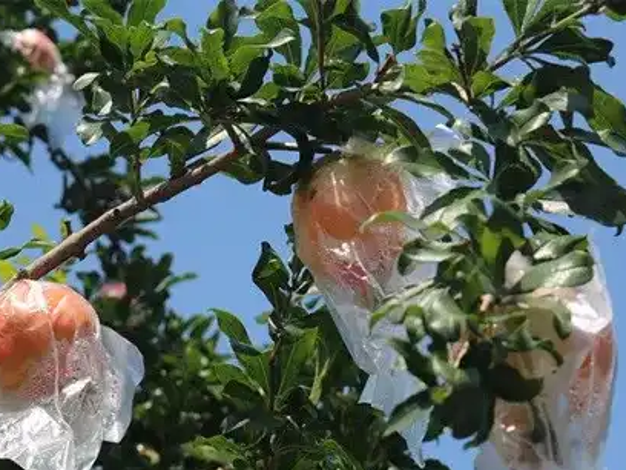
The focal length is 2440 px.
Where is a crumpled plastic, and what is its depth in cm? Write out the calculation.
Location: (369, 258)
Endpoints: (353, 142), (418, 461)
Apparent size = √((418 - 353)² + (461 - 142)²) = 326 px
True size ≈ 18.4 cm
Depth = focal length · true size / apparent size = 2440 · 18.4 / 326 = 137.7 cm
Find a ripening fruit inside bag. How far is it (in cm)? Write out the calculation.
Location: (344, 218)
Endpoints: (344, 155), (362, 303)
Apparent size = √((362 - 344)² + (303 - 155)²) = 149 px
True size ≈ 8.4 cm
Depth = focal length · true size / apparent size = 2440 · 8.4 / 149 = 137.6 cm
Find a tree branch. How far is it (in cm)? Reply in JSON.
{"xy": [65, 255], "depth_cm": 149.1}
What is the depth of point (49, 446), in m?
1.36
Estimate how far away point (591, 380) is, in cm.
124.8
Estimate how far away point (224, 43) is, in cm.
142.1
